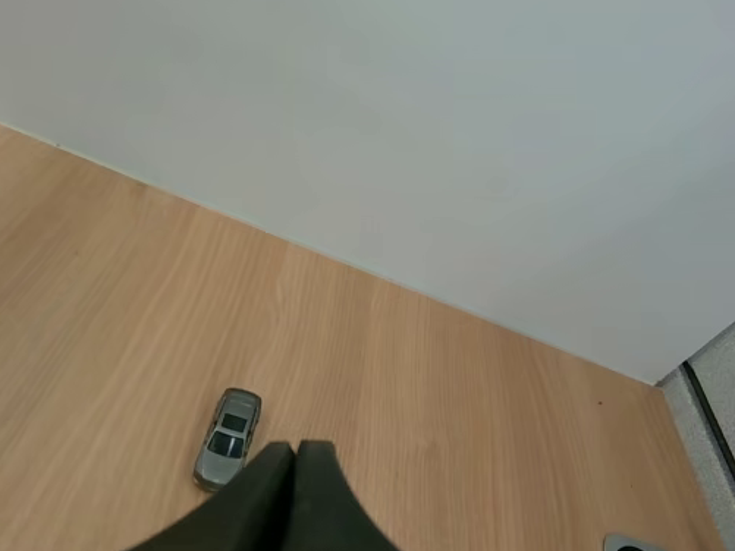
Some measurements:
Query: I need to know: is the small grey toy car near (229, 437) over 50 cm from the camera? Answer yes or no.
Result: No.
Query: Q: distance between the small grey toy car near (229, 437) and the spot at pixel (2, 350)? Give it in centimeters. Just the number.
Result: 14.1
Query: Estimate the camera's range to the spot at pixel (135, 116). Give it in centimeters. Just the number.
Result: 44.1
Query: need distance the spot at pixel (110, 153) to the spot at pixel (443, 90)
Give it in centimeters. Just the number.
Result: 26.9
